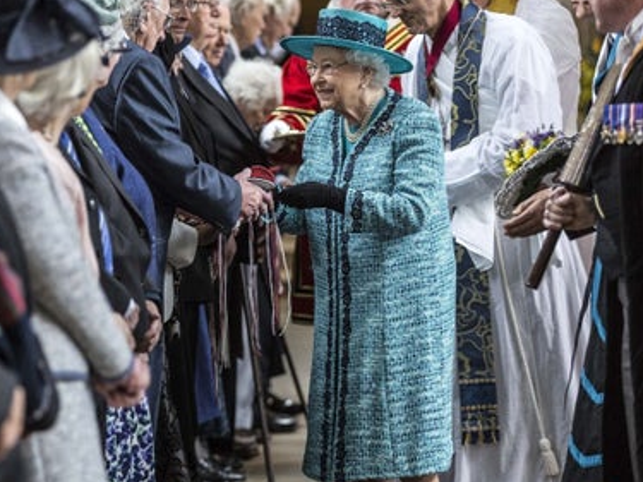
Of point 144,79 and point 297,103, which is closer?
point 144,79

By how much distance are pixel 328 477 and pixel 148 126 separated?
1073mm

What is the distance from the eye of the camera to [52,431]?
719 centimetres

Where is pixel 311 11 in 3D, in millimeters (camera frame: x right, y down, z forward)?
(-122, -2711, 48494)

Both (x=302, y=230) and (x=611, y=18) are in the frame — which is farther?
(x=302, y=230)

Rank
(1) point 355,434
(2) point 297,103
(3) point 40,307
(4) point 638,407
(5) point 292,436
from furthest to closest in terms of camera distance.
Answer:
(5) point 292,436 → (2) point 297,103 → (1) point 355,434 → (4) point 638,407 → (3) point 40,307

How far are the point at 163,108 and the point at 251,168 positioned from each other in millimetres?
1626

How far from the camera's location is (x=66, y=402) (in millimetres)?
7240

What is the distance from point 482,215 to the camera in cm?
1242

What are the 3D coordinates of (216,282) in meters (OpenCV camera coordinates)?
(-0.34, 0.13, 13.31)

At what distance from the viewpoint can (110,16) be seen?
937cm

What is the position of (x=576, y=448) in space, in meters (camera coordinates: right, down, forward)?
(0.63, 0.52, 10.21)

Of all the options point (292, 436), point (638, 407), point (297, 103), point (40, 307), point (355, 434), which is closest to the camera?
point (40, 307)

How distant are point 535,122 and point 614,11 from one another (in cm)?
262

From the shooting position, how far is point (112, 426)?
389 inches

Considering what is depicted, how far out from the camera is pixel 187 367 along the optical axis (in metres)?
12.7

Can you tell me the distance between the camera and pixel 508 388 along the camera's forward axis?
1252cm

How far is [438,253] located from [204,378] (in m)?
1.96

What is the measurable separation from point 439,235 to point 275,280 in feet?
8.10

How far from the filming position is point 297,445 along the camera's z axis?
699 inches

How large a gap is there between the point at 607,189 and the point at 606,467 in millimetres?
705

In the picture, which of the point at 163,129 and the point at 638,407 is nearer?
the point at 638,407

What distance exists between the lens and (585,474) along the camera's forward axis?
399 inches
